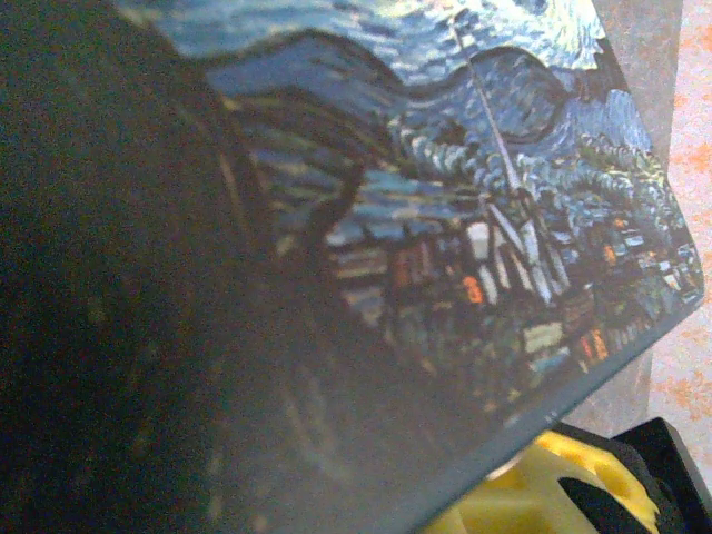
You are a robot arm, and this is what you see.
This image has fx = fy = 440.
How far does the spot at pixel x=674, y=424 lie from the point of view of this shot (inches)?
20.8
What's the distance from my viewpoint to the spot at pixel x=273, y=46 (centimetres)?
3.9
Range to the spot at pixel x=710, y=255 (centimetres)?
51.1
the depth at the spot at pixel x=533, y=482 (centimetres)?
6.2
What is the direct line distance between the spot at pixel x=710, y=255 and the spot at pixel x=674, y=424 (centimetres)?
20.9
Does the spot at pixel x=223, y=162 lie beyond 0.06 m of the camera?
No
